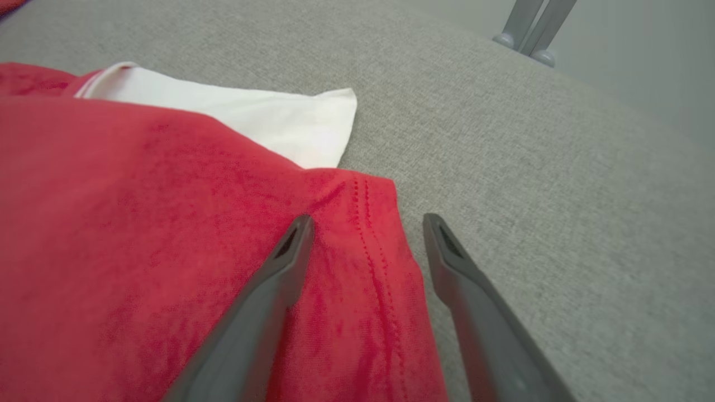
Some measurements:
- the red garment at pixel [140, 223] depth (from camera): 11cm
- the point at [645, 290] depth (from camera): 11cm
- the point at [270, 326] depth (from camera): 7cm
- the point at [400, 210] depth (from camera): 12cm
